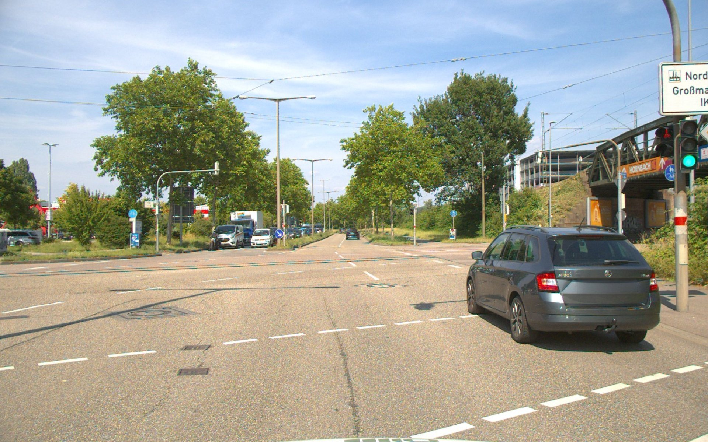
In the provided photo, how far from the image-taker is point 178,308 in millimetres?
10758

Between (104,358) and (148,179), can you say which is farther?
(148,179)

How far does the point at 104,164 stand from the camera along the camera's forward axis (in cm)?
4414

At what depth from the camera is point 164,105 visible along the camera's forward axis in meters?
44.6

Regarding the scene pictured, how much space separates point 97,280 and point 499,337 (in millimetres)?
12596

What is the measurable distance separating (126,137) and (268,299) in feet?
117

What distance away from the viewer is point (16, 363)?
6434mm

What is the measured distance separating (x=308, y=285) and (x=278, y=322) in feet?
18.0

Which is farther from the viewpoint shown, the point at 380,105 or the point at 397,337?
the point at 380,105

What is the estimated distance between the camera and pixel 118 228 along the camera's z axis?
55352 mm

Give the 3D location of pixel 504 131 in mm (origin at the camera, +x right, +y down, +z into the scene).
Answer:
(15464, -8798, 63651)

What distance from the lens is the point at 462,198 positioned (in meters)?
62.2

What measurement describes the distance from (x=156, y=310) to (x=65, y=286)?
19.1 ft

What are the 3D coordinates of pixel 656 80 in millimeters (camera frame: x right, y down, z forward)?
(5021, -2223, 10092)

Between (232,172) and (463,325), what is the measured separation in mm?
51055

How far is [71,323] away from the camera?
29.9ft

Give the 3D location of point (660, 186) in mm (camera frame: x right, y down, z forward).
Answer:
(31127, -3000, 61649)

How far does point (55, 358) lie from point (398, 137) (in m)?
49.9

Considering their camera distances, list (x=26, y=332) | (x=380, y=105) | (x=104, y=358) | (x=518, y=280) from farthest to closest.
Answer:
(x=380, y=105) → (x=26, y=332) → (x=518, y=280) → (x=104, y=358)

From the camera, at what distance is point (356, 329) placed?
27.8ft

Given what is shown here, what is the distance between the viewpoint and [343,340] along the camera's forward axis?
25.2 feet

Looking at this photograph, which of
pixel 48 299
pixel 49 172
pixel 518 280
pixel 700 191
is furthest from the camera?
pixel 49 172

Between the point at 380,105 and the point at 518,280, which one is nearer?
the point at 518,280
